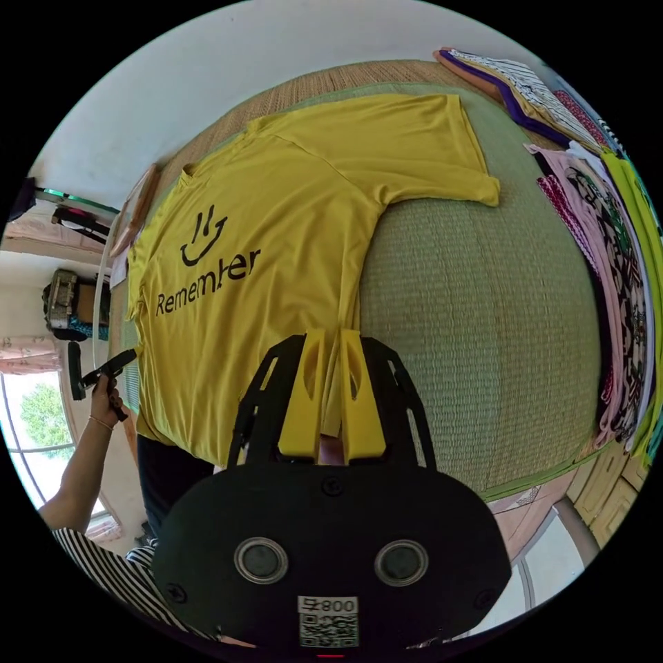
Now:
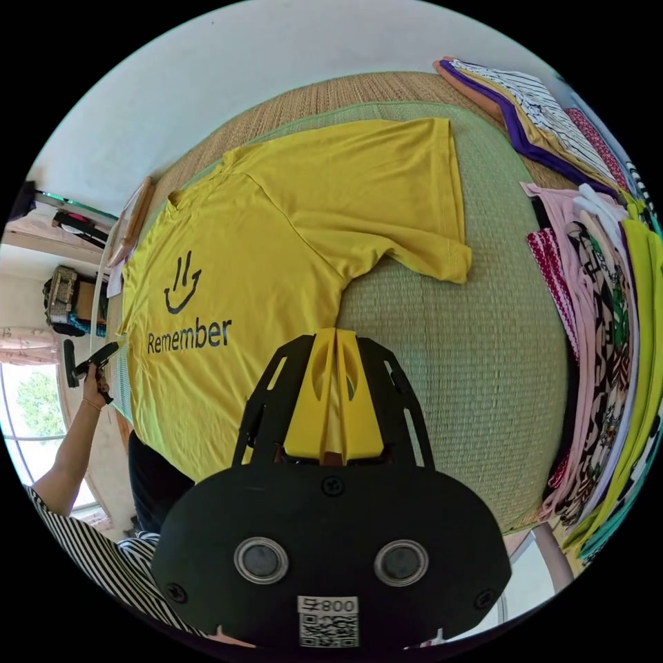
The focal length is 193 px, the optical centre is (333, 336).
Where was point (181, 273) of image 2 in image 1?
[202, 226]
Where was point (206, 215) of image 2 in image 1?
[231, 172]
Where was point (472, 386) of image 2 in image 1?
[524, 293]
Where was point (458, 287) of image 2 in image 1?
[494, 210]
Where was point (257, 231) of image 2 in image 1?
[294, 173]
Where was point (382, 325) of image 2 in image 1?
[435, 237]
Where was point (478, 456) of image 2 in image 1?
[543, 370]
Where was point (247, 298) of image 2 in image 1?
[286, 227]
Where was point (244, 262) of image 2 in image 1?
[280, 198]
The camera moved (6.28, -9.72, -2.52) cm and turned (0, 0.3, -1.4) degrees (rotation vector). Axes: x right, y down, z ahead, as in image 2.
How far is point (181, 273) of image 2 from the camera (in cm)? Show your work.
Match in image 1: (202, 226)
Lens distortion: too large to triangulate
Depth ≈ 33.4 cm
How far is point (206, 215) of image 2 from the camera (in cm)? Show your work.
Match in image 1: (231, 172)
Lens distortion: too large to triangulate
Depth ≈ 32.1 cm
